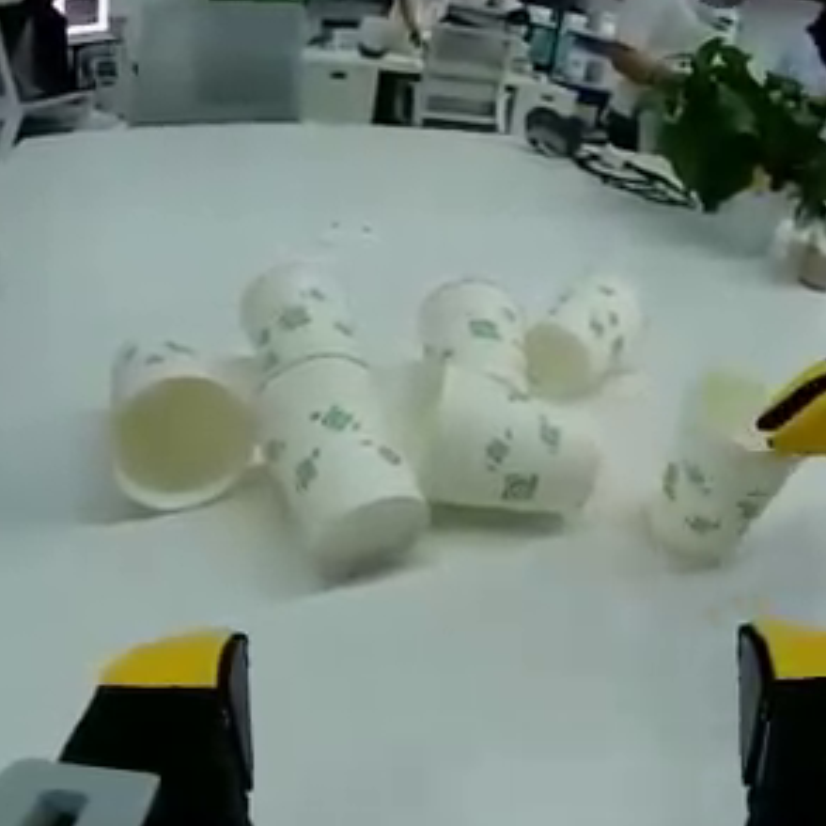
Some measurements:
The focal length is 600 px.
### What is the length of the white paper cup near (342, 472) at its widest or tallest, whichever is longer? A rough figure will do.
100 millimeters

